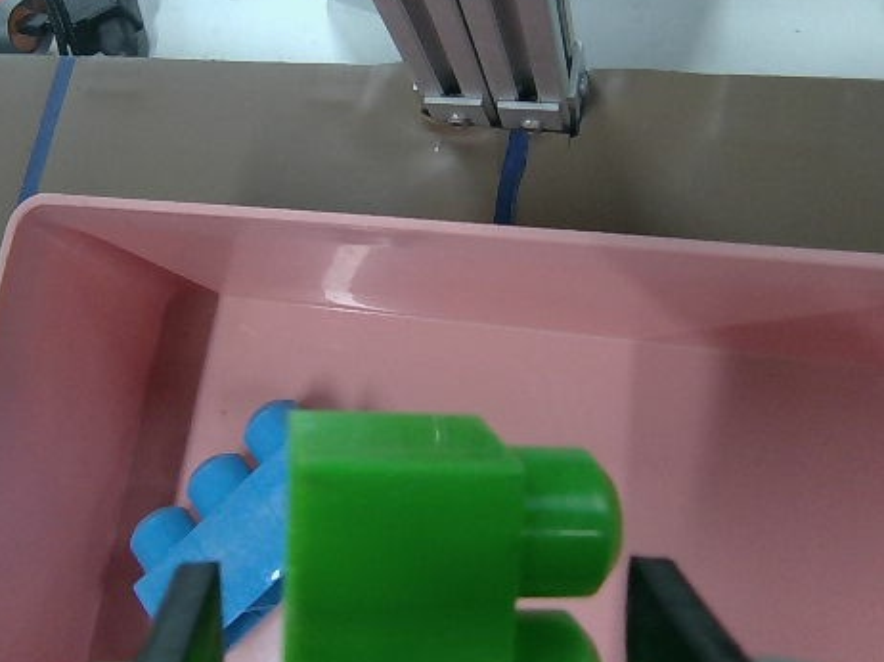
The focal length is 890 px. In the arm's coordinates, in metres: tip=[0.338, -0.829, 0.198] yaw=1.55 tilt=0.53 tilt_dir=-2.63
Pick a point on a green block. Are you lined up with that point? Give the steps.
Green block: pixel (425, 525)
Spot straight below the gripper: (421, 597)
Error right in the image ≈ 0.008 m
Error up in the image ≈ 0.011 m
Image right, in the arm's axes = (cos(yaw), sin(yaw)) = (cos(1.55), sin(1.55)) = (0.021, 1.000)
Image up, in the arm's axes = (-sin(yaw), cos(yaw)) = (-1.000, 0.021)
Move = error right × image right + error up × image up = 0.008 × (0.021, 1.000) + 0.011 × (-1.000, 0.021) = (-0.011, 0.008) m
New position = tip + move = (0.338, -0.829) + (-0.011, 0.008) = (0.327, -0.821) m
Length of the move = √((-0.011)² + 0.008²) = 0.014 m
Lined up (within 0.02 m)? 0.014 < 0.02, so yes
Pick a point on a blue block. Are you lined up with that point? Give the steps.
Blue block: pixel (240, 502)
Spot straight below the gripper: (421, 597)
Error right in the image ≈ -0.108 m
Error up in the image ≈ 0.036 m
Image right, in the arm's axes = (cos(yaw), sin(yaw)) = (cos(1.55), sin(1.55)) = (0.021, 1.000)
Image up, in the arm's axes = (-sin(yaw), cos(yaw)) = (-1.000, 0.021)
Move = error right × image right + error up × image up = -0.108 × (0.021, 1.000) + 0.036 × (-1.000, 0.021) = (-0.038, -0.107) m
New position = tip + move = (0.338, -0.829) + (-0.038, -0.107) = (0.300, -0.936) m
Length of the move = √((-0.038)² + (-0.107)²) = 0.114 m
Lined up (within 0.02 m)? 0.114 ≥ 0.02, so no
